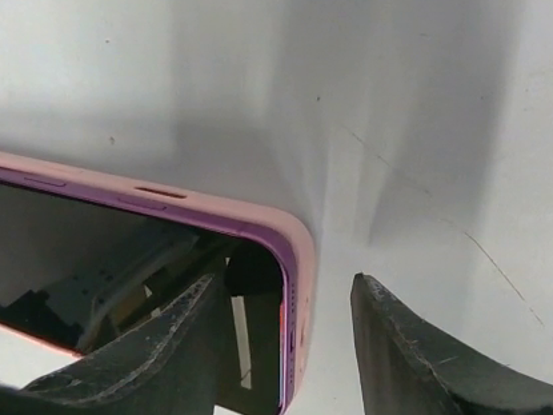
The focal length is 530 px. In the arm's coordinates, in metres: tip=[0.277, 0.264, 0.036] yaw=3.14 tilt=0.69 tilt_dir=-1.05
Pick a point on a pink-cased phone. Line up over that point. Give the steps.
Pink-cased phone: pixel (275, 228)
Going straight down, the gripper lands at: (284, 272)
Error right in the image ≈ -0.007 m
Error up in the image ≈ 0.010 m
Image right, in the arm's axes = (cos(yaw), sin(yaw)) = (cos(3.14), sin(3.14)) = (-1.000, 0.002)
Image up, in the arm's axes = (-sin(yaw), cos(yaw)) = (-0.002, -1.000)
Move = error right × image right + error up × image up = -0.007 × (-1.000, 0.002) + 0.010 × (-0.002, -1.000) = (0.007, -0.010) m
Target = tip + move = (0.277, 0.264) + (0.007, -0.010) = (0.284, 0.254) m
Distance to move = √(0.007² + (-0.010)²) = 0.012 m
Lined up to begin with (within 0.02 m)? 0.012 < 0.02, so yes
